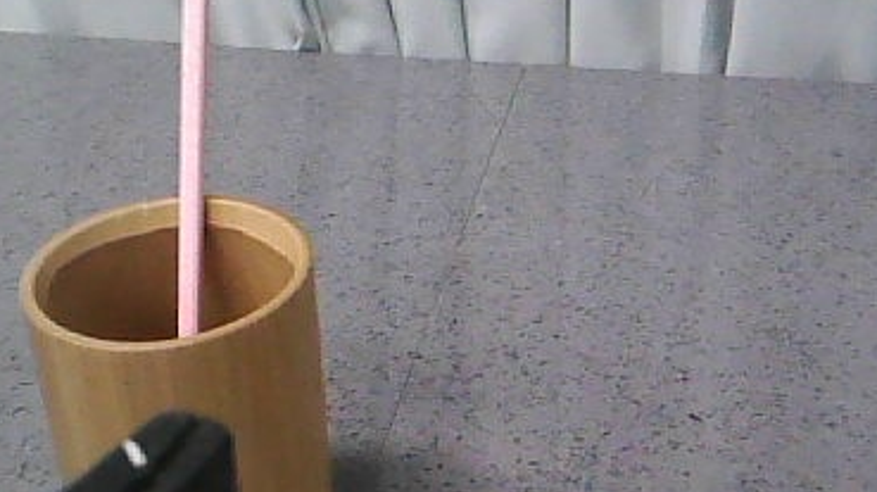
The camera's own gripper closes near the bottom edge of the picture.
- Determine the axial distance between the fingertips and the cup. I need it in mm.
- 234 mm
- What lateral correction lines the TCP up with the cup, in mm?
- left 142 mm
